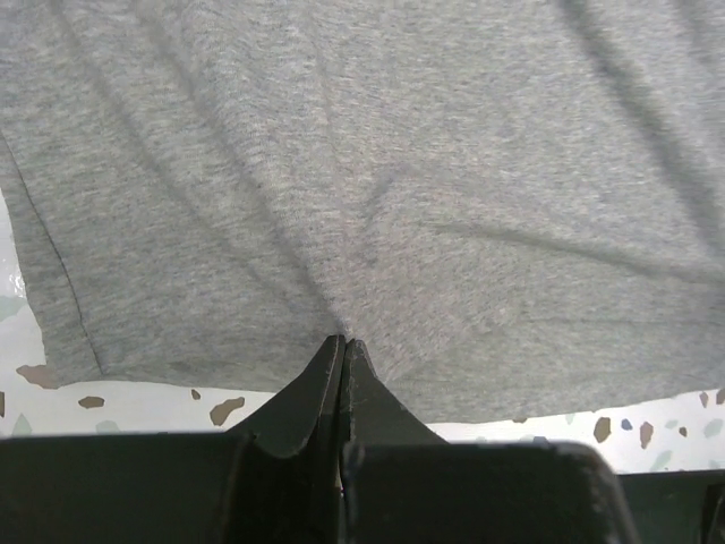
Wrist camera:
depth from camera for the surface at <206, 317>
7.9 in.
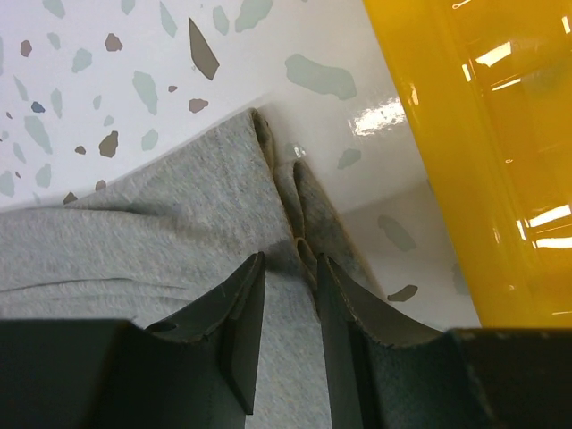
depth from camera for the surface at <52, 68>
7.6 in.
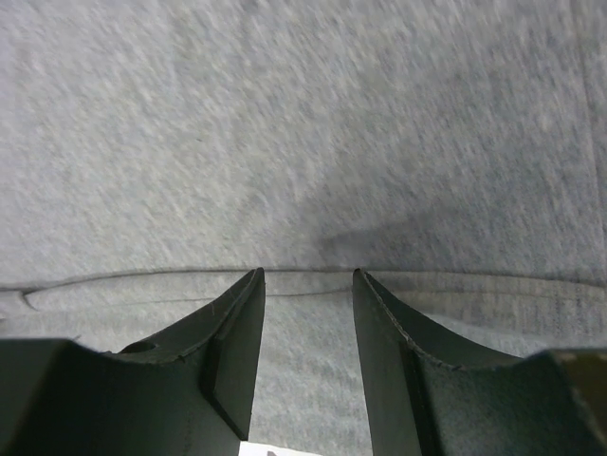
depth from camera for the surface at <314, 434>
8.5 in.
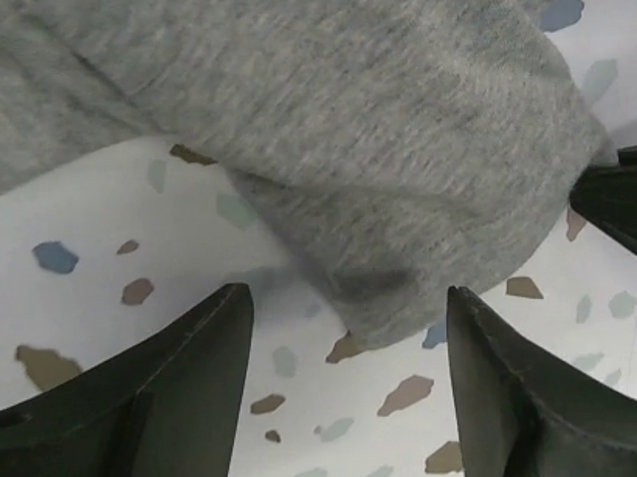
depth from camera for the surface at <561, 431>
2.6 in.
